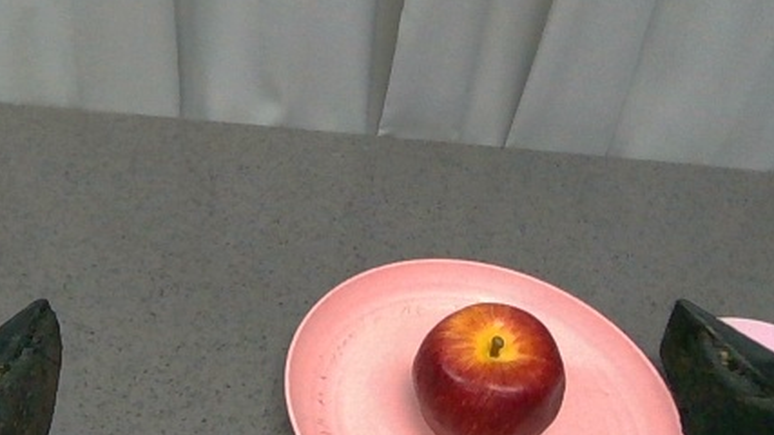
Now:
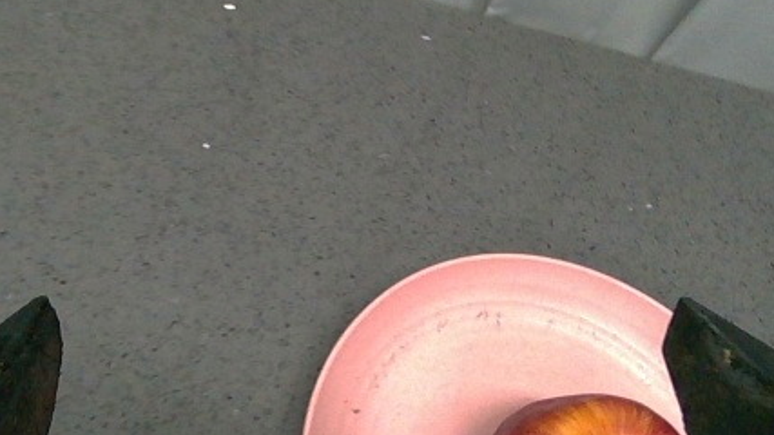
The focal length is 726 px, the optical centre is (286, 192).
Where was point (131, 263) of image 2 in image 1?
[142, 315]
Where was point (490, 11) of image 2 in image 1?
[380, 132]
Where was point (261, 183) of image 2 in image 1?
[230, 256]
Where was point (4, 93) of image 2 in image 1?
[28, 225]
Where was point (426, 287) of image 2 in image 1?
[359, 288]
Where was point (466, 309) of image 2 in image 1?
[391, 302]
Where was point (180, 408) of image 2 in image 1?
[193, 395]
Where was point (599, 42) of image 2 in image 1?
[465, 141]
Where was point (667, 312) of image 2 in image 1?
[532, 279]
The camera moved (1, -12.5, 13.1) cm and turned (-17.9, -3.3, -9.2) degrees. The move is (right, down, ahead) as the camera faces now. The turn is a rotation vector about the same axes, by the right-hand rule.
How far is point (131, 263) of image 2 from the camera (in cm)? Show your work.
In image 1: (142, 315)
Lens distortion: small
Corrected for the turn = (142, 315) rotated by (17.9, 3.3, 9.2) degrees = (186, 66)
Disparity in y = 66 - 263 = -197 px
Pixels from centre = 66 - 192 = -126 px
Depth = (focal length * move down - pixels from centre * move ahead) / disparity = (726 * (-12.5) - (-126) * 13.1) / (-197) = (-9075 - (-1650.6)) / (-197) = -7424.4 / (-197) = 37.7 cm
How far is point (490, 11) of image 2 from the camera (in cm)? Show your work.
In image 1: (380, 132)
Lens distortion: small
Corrected for the turn = (380, 132) rotated by (17.9, 3.3, 9.2) degrees = (460, -90)
Disparity in y = -90 - 11 = -101 px
Pixels from centre = -90 - 192 = -282 px
Depth = (focal length * move down - pixels from centre * move ahead) / disparity = (726 * (-12.5) - (-282) * 13.1) / (-101) = (-9075 - (-3694.2)) / (-101) = -5380.8 / (-101) = 53.3 cm
